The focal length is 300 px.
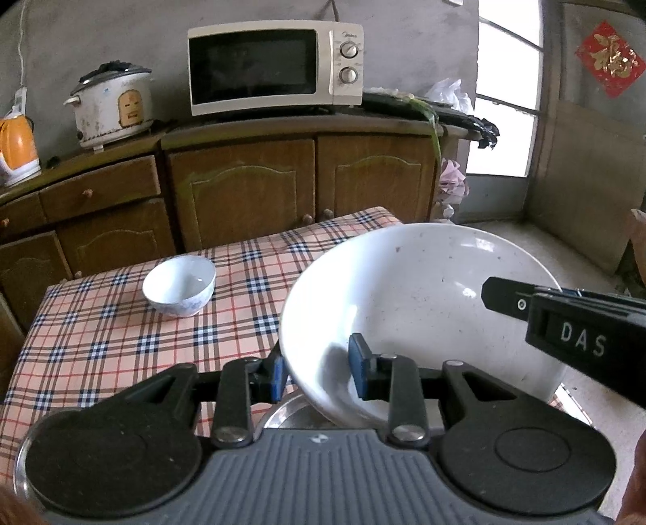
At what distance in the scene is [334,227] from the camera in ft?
2.388

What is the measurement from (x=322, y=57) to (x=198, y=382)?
0.806 meters

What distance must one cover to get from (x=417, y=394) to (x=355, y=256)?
11.9 cm

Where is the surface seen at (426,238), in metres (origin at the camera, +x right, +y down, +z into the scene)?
(0.068, -0.024, 0.187)

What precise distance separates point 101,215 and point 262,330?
57.7 centimetres

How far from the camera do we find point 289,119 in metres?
0.658

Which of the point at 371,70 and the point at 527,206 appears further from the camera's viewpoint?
the point at 527,206

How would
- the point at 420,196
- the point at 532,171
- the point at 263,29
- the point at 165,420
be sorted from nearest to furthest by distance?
the point at 165,420, the point at 263,29, the point at 420,196, the point at 532,171

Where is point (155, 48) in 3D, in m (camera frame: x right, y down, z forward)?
(-0.618, -0.847, 0.749)

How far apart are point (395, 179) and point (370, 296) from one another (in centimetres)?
70.9

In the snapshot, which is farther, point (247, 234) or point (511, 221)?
point (511, 221)

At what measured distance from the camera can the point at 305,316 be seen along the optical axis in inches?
6.11

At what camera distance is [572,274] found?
4.416 feet

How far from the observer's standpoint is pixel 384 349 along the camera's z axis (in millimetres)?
178

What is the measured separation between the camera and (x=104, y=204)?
60.0cm

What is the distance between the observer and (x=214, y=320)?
0.468 m

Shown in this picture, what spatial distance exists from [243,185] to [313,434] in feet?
2.391

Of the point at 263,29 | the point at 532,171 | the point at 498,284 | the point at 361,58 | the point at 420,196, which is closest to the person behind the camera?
the point at 498,284

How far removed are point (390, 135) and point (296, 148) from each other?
0.842 ft

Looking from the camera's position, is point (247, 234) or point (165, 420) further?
point (247, 234)

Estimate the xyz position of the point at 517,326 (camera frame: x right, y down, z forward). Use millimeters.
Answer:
(116, 30, 150)

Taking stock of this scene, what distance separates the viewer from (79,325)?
0.429m

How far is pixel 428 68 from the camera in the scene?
1065 millimetres
